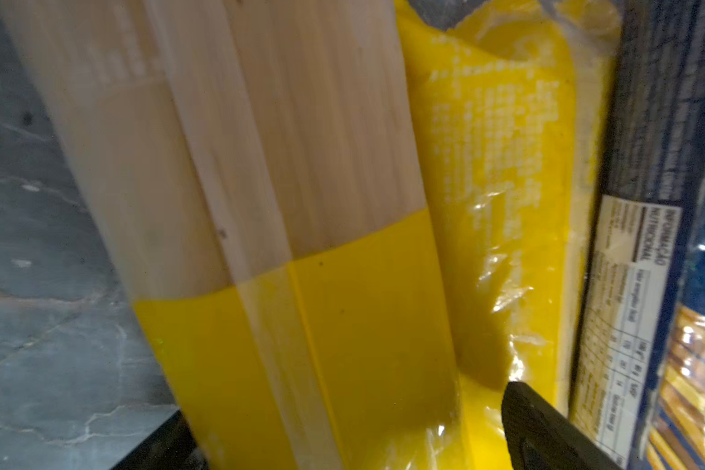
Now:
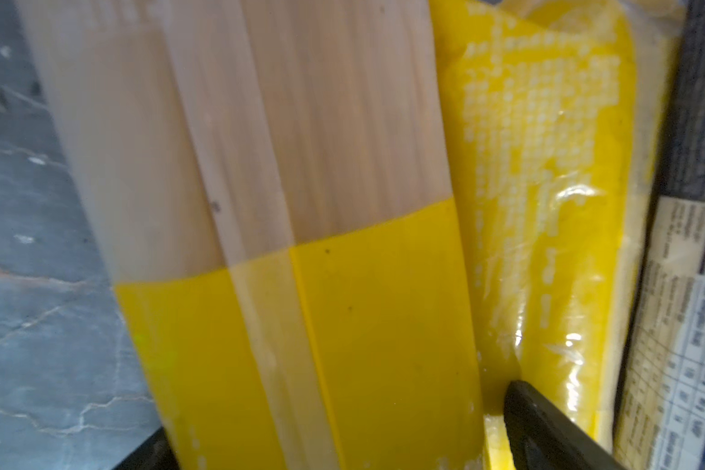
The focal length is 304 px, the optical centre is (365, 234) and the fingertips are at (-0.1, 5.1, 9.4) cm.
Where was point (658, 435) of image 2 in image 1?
[604, 398]
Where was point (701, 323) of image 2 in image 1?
[634, 302]
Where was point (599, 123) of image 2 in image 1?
[545, 137]
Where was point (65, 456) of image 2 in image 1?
[72, 464]
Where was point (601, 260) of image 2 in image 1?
[553, 253]
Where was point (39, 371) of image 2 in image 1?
[43, 387]
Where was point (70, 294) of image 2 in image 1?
[70, 313]
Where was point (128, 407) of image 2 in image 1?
[132, 414]
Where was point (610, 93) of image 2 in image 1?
[553, 111]
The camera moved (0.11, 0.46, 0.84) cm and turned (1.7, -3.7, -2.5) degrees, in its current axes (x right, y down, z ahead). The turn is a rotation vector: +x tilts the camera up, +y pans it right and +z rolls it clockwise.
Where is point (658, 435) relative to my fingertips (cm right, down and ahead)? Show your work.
Same point in image 1: (604, 398)
Lens distortion: small
With the camera's turn undone = (604, 398) rotated by (-1.7, 3.7, 2.5) degrees = (634, 431)
Shift in x = 634 - 658 = -24 px
Pixels from centre = 634 - 365 = 269 px
Depth = (focal length · move right - pixels from centre · move ahead) / shift = (304 · 0.11 - 269 · 0.84) / (-24) = (33.44 - 225.96) / (-24) = -192.52 / (-24) = 8.0 cm
Right of the camera ≈ 7.7 cm
Down from the camera ≈ 5.0 cm
From the fingertips = (right, down, depth) - fingertips = (7.7, 5.0, 8.0) - (-0.1, 5.1, 9.4) = (7.8, -0.1, -1.4) cm
If I closed now, would that point be between the fingertips? no
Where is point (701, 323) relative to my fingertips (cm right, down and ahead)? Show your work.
Same point in image 1: (634, 302)
Lens distortion: small
With the camera's turn undone = (634, 302) rotated by (-1.7, 3.7, 2.5) degrees = (670, 329)
Shift in x = 670 - 701 = -31 px
Pixels from centre = 670 - 365 = 305 px
Depth = (focal length · move right - pixels from centre · move ahead) / shift = (304 · 0.11 - 305 · 0.84) / (-31) = (33.44 - 256.2) / (-31) = -222.76 / (-31) = 7.2 cm
Right of the camera = (x - centre x) · depth / focal length = (701 - 365) · 7.2 / 304 = 8.0 cm
Down from the camera = (y - centre y) · depth / focal length = (323 - 234) · 7.2 / 304 = 2.1 cm
From the fingertips = (right, down, depth) - fingertips = (8.0, 2.1, 7.2) - (-0.1, 5.1, 9.4) = (8.1, -3.0, -2.2) cm
If I closed now, would that point be between the fingertips? no
